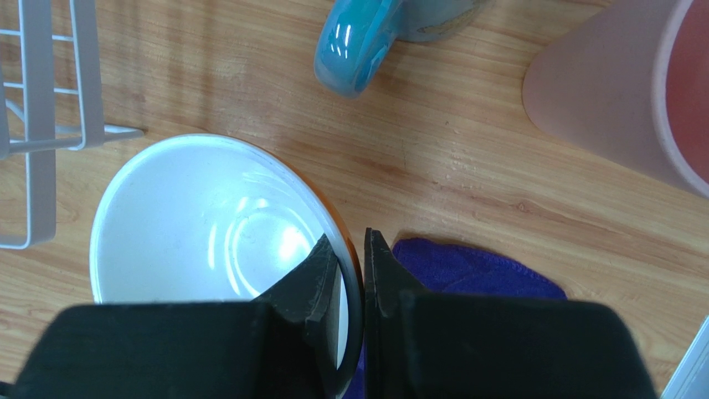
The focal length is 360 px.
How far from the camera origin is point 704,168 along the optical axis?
0.136 metres

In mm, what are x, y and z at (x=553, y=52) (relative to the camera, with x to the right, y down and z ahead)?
(103, -74, 180)

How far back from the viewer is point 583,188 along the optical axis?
0.751 feet

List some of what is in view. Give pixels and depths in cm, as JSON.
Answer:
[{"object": "pink cup", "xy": [624, 83], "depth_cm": 10.9}]

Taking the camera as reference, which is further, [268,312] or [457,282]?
[457,282]

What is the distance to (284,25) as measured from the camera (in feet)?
0.714

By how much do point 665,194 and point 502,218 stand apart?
4.04 inches

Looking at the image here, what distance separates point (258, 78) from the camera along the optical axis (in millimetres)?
226

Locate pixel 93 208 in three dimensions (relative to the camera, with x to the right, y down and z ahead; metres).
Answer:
(-0.185, 0.007, 0.255)

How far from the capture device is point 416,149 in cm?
23.0

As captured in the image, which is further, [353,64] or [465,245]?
[465,245]

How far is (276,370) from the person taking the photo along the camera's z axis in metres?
0.039

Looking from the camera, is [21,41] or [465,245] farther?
[465,245]

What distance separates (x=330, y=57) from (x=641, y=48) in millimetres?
95

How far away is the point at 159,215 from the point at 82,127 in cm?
7.5

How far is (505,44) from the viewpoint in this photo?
0.212 metres

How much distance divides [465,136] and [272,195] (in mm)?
131

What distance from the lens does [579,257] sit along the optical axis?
0.240 m
